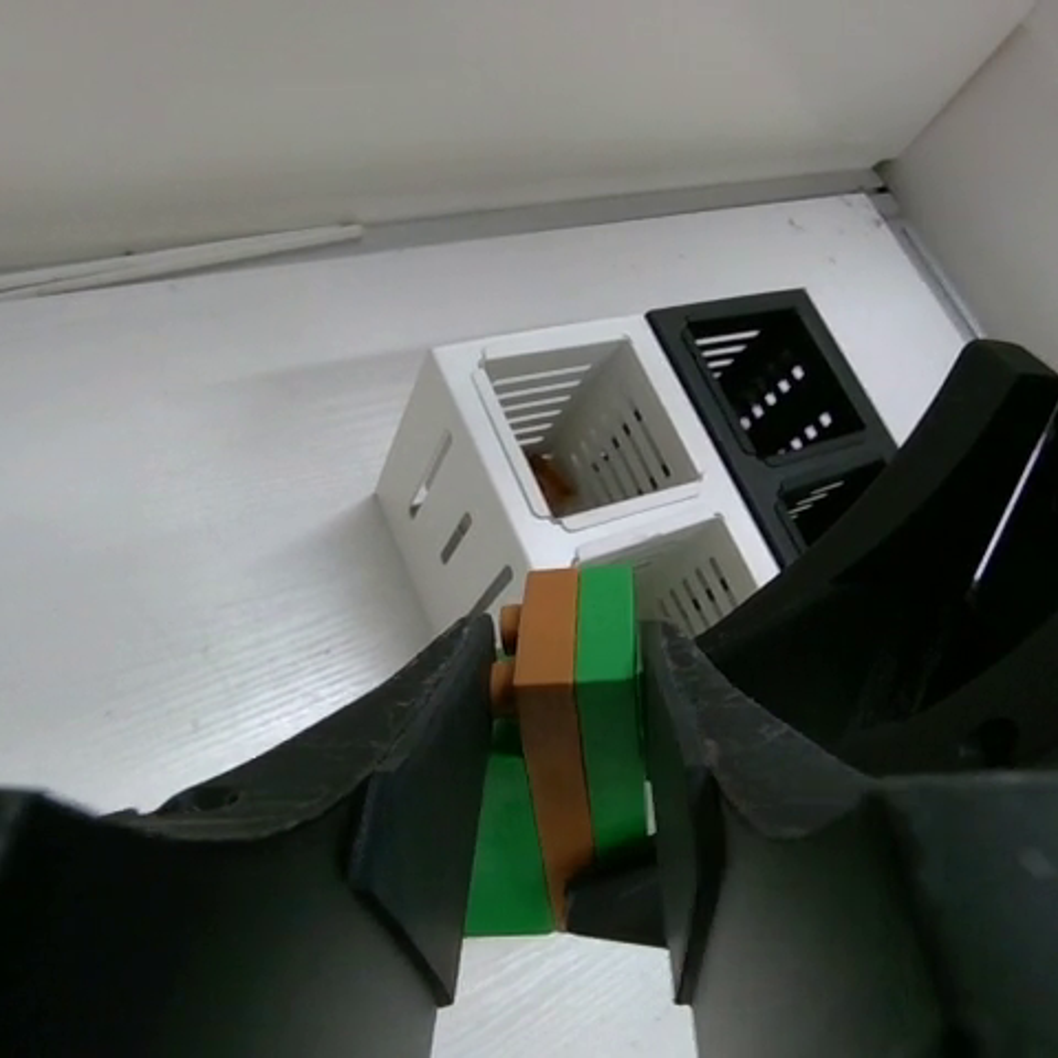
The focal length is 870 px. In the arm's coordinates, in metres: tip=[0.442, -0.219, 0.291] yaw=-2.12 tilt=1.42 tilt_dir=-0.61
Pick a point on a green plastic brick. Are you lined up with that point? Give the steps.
Green plastic brick: pixel (607, 629)
Where the gripper would land if it went straight down: (563, 635)
Error right in the picture ~ 0.003 m
Error up in the picture ~ -0.004 m
Picture right, in the arm's axes = (cos(yaw), sin(yaw)) = (cos(-2.12), sin(-2.12)) = (-0.522, -0.853)
Picture up, in the arm's axes = (-sin(yaw), cos(yaw)) = (0.853, -0.522)
Move = error right * picture right + error up * picture up = 0.003 * (-0.522, -0.853) + (-0.004) * (0.853, -0.522) = (-0.005, 0.000) m
Target = tip + move = (0.442, -0.219) + (-0.005, 0.000) = (0.437, -0.219) m
Distance to move = sqrt((-0.005)**2 + 0.000**2) = 0.005 m
Lined up (within 0.02 m)? 0.005 < 0.02, so yes
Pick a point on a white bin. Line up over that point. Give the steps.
White bin: pixel (583, 395)
Where the gripper would land if it went straight down: (563, 635)
Error right in the picture ~ 0.074 m
Error up in the picture ~ 0.210 m
Picture right, in the arm's axes = (cos(yaw), sin(yaw)) = (cos(-2.12), sin(-2.12)) = (-0.522, -0.853)
Picture up, in the arm's axes = (-sin(yaw), cos(yaw)) = (0.853, -0.522)
Move = error right * picture right + error up * picture up = 0.074 * (-0.522, -0.853) + 0.210 * (0.853, -0.522) = (0.141, -0.173) m
Target = tip + move = (0.442, -0.219) + (0.141, -0.173) = (0.583, -0.392) m
Distance to move = sqrt(0.141**2 + (-0.173)**2) = 0.223 m
Lined up before moving (within 0.02 m)? 0.223 >= 0.02, so no
